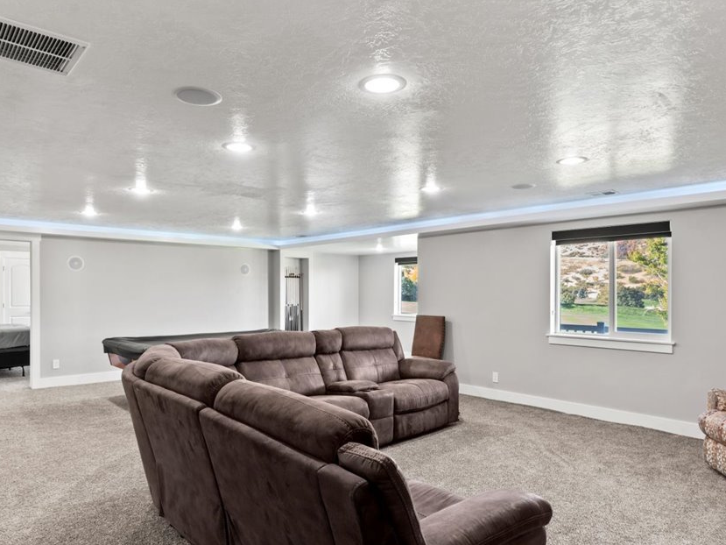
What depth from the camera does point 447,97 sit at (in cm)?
265

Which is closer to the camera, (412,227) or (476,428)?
(476,428)

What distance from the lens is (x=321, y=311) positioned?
10.9 meters

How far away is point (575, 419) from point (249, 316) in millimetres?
6061

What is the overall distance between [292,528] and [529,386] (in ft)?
16.5

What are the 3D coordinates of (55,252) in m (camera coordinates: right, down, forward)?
(-4.43, -0.28, 7.42)

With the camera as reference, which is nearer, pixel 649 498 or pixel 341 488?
pixel 341 488

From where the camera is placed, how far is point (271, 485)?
169cm

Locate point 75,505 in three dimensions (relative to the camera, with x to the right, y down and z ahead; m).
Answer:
(-1.79, 1.45, 3.17)

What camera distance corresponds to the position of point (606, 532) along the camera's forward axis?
2864 mm

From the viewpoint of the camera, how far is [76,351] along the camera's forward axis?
7586mm

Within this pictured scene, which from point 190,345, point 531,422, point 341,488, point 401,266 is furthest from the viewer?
point 401,266

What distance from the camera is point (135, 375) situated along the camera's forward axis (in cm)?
291

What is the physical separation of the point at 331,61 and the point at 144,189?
3251 millimetres

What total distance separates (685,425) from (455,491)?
2815 millimetres

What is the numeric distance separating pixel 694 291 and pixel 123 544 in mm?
5097

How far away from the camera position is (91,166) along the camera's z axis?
3.95 metres

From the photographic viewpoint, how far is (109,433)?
4846 millimetres

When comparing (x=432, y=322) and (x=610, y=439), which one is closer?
(x=610, y=439)

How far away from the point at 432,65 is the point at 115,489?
3.28 metres

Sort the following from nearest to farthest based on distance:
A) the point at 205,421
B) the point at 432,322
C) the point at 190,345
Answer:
the point at 205,421 < the point at 190,345 < the point at 432,322

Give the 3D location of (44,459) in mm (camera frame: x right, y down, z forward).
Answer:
(-2544, 1494, 4058)

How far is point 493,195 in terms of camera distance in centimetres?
528
